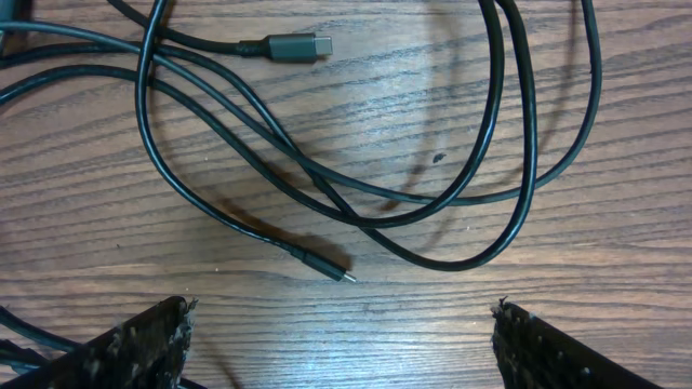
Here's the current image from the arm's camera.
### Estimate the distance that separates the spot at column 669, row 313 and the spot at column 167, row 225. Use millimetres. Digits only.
287

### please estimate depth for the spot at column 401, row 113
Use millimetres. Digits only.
177

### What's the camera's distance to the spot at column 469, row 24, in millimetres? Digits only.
171

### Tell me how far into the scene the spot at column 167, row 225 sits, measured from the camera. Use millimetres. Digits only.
181

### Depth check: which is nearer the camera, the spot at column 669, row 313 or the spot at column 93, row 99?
spot at column 93, row 99

